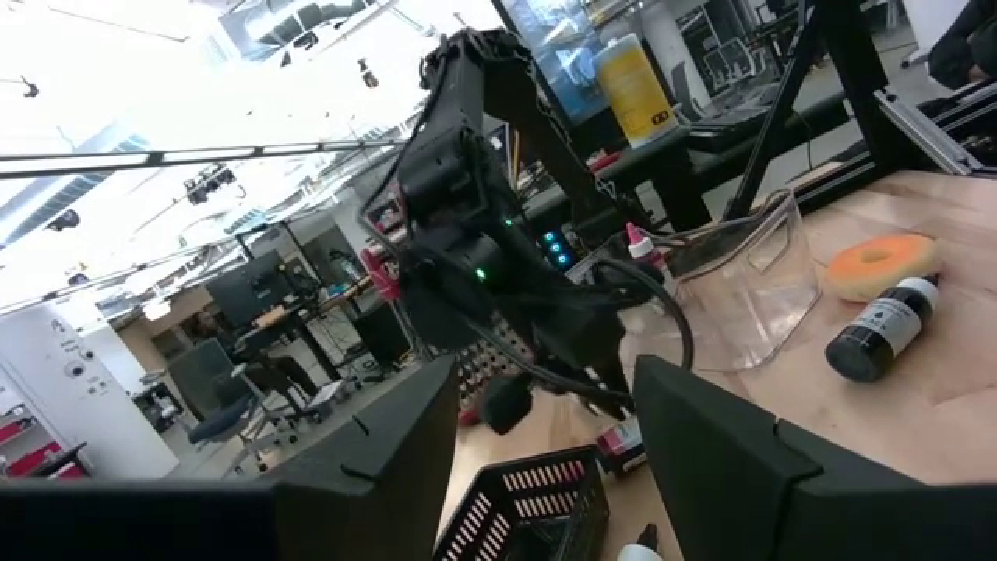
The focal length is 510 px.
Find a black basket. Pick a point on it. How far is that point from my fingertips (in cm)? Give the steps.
Where the fingertips would meet: at (549, 373), depth ≈ 11.0 cm
Black basket: at (531, 516), depth ≈ 40.2 cm
Forward = object depth - fingertip depth = 40.2 - 11.0 = 29.2 cm
Right of the fingertips ≈ 1.3 cm
Down from the fingertips ≈ 16.7 cm
Straight-line distance = √(forward² + right² + down²) = √(29.2² + 1.3² + 16.7²) = 33.7 cm
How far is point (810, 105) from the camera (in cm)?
90.0
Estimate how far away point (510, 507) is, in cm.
40.7
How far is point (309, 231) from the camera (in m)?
4.875
